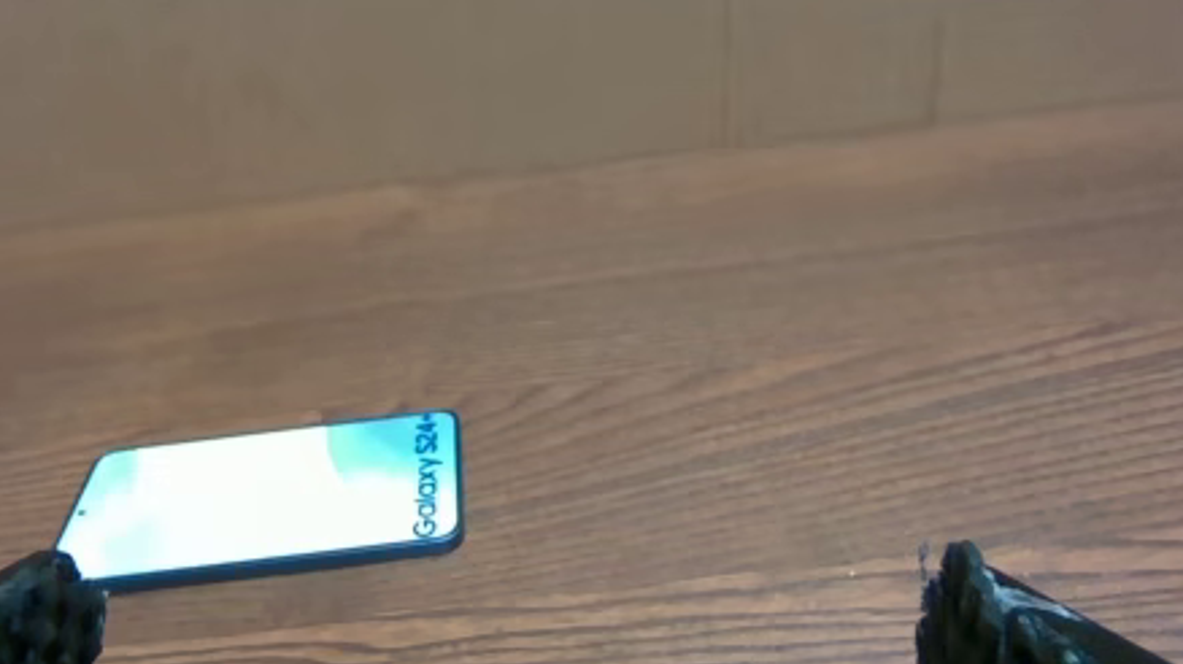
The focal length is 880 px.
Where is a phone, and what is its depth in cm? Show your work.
Location: (328, 495)
Edges: (66, 528), (460, 478)
Size in pixels = √((460 - 66)² + (528 - 478)²) = 397 px
True size ≈ 15.7 cm
Distance from the camera = focal length · true size / size in pixels = 880 · 15.7 / 397 = 34.8 cm
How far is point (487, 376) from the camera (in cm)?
41.4
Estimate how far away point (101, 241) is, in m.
0.598
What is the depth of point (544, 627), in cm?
29.0
